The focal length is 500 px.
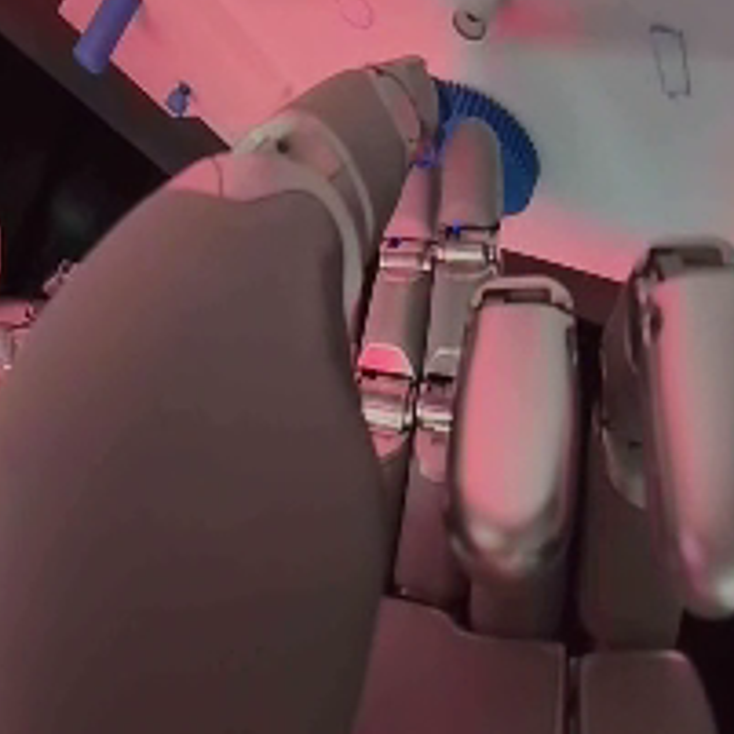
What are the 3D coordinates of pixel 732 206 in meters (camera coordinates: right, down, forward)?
(0.116, -0.036, 0.130)

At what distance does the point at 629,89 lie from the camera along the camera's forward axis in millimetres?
117

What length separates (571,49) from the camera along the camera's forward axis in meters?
0.12

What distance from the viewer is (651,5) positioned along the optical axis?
0.09m

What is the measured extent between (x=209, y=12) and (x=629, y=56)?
0.16m

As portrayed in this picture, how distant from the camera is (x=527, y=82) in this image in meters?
0.14

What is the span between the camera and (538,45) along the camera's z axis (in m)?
0.12

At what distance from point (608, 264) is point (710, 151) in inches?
3.29

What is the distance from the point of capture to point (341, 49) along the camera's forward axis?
0.563 feet

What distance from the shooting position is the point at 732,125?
4.15 inches

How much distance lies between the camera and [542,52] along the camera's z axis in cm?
12.4

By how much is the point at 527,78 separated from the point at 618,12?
4.1 cm

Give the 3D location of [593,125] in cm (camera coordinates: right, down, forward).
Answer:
(7.2, -5.8, 14.0)

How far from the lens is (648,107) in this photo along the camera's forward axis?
119 millimetres

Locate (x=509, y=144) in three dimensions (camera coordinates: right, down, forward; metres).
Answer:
(0.049, -0.059, 0.158)
